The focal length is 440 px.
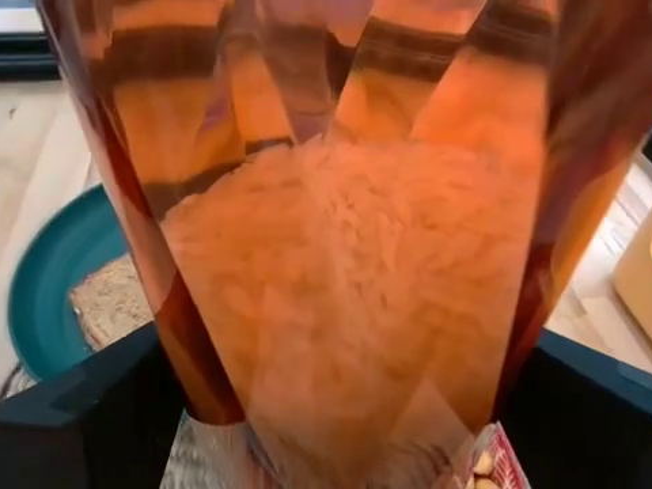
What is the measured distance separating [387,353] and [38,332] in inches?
10.20

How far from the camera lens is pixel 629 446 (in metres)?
0.066

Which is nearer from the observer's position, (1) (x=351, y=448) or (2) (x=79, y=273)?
(1) (x=351, y=448)

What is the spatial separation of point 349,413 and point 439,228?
3.2cm

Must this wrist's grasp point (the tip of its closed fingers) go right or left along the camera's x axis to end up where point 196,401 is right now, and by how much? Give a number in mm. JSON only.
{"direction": "left", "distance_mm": 25}

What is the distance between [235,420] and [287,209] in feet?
0.126

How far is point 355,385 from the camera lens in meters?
0.065

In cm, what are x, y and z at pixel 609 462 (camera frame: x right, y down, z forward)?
(4.3, 3.3, 6.9)

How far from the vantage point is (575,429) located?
0.075 m

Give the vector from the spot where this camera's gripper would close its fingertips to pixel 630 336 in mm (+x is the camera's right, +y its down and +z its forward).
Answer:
(205, 44, 203)

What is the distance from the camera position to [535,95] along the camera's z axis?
4.9 centimetres

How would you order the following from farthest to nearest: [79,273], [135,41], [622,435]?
1. [79,273]
2. [622,435]
3. [135,41]

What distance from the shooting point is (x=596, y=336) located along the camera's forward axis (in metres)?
0.310

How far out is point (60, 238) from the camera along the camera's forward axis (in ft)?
0.927

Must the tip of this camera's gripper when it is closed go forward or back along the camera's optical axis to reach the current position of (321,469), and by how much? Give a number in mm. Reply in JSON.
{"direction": "back", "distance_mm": 36}

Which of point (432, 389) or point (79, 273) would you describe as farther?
point (79, 273)

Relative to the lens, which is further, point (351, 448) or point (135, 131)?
point (351, 448)

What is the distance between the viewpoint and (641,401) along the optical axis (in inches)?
2.55

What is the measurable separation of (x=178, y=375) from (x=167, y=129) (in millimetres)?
43

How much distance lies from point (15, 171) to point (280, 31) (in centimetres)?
41.7

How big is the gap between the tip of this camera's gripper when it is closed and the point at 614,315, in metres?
0.293

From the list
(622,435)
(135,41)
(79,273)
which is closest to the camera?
(135,41)

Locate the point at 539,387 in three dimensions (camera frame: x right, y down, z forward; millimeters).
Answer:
(39, 27, 83)

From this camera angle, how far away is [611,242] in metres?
0.368

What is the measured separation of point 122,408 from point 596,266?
37.1 cm

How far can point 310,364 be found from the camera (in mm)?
64

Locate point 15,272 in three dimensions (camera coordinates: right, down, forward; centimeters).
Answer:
(-19.0, 1.7, 25.5)
